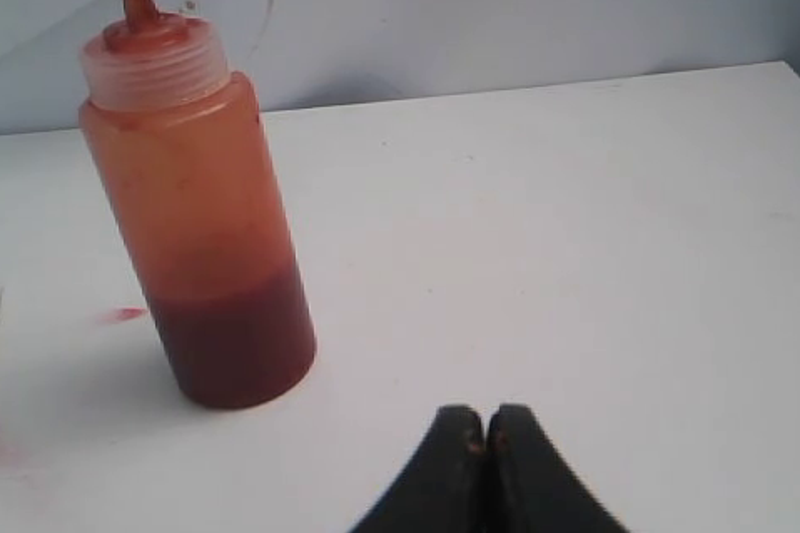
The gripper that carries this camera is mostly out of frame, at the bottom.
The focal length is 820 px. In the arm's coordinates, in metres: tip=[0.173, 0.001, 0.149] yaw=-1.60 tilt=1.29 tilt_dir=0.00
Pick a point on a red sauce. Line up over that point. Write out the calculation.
Red sauce: pixel (241, 348)
Going straight down, the gripper lands: below the picture
Error right in the picture ≈ -0.119 m
Error up in the picture ≈ 0.209 m
Picture right, in the arm's axes = (cos(yaw), sin(yaw)) = (cos(-1.60), sin(-1.60)) = (-0.029, -1.000)
Picture up, in the arm's axes = (-sin(yaw), cos(yaw)) = (1.000, -0.029)
Move = error right × picture right + error up × picture up = -0.119 × (-0.029, -1.000) + 0.209 × (1.000, -0.029) = (0.212, 0.113) m
Target = tip + move = (0.173, 0.001) + (0.212, 0.113) = (0.385, 0.114) m
Length of the move = √(0.212² + 0.113²) = 0.240 m
Lined up before moving (within 0.02 m)? 0.240 ≥ 0.02, so no
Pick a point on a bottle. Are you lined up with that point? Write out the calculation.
Bottle: pixel (169, 122)
Going straight down, the gripper lands: below the picture
Error right in the picture ≈ -0.120 m
Error up in the picture ≈ 0.215 m
Picture right, in the arm's axes = (cos(yaw), sin(yaw)) = (cos(-1.60), sin(-1.60)) = (-0.029, -1.000)
Picture up, in the arm's axes = (-sin(yaw), cos(yaw)) = (1.000, -0.029)
Move = error right × picture right + error up × picture up = -0.120 × (-0.029, -1.000) + 0.215 × (1.000, -0.029) = (0.218, 0.114) m
Target = tip + move = (0.173, 0.001) + (0.218, 0.114) = (0.391, 0.115) m
Length of the move = √(0.218² + 0.114²) = 0.246 m
Lined up (within 0.02 m)? 0.246 ≥ 0.02, so no
